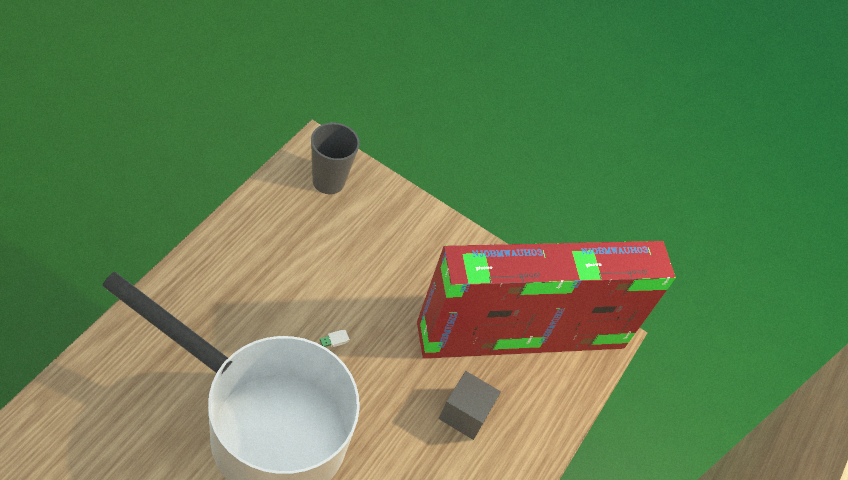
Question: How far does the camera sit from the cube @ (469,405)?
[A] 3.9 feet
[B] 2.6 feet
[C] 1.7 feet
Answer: A

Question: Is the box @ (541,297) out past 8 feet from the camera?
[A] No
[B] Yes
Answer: A

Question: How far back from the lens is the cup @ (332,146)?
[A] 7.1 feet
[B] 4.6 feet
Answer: B

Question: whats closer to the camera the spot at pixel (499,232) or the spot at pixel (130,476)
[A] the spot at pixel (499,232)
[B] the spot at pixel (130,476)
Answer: B

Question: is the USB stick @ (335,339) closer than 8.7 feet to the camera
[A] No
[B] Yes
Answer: B

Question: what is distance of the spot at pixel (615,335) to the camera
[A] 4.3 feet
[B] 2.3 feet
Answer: A

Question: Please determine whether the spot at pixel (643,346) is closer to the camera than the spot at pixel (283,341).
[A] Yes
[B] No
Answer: B

